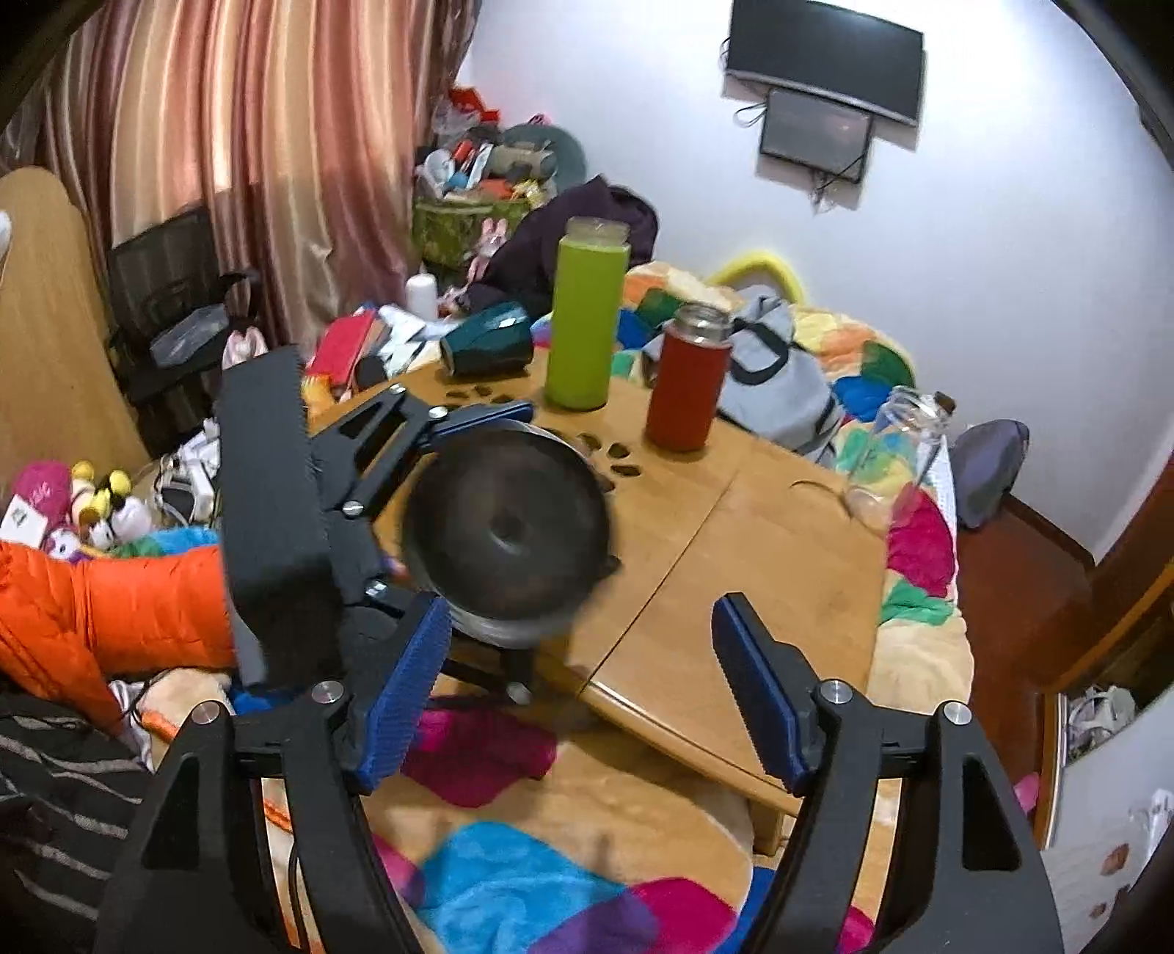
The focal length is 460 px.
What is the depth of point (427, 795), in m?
0.19
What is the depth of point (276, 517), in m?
0.09
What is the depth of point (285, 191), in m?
1.21
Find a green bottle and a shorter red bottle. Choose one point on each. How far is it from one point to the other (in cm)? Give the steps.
Green bottle: at (593, 249), depth ~ 34.6 cm
Shorter red bottle: at (695, 356), depth ~ 34.8 cm
Gap across the image ~ 12.5 cm
Depth gap = 34.8 - 34.6 = 0.2 cm
Straight-line distance = sqrt(gap across the image**2 + depth gap**2) = sqrt(12.5**2 + 0.2**2) = 12.5 cm
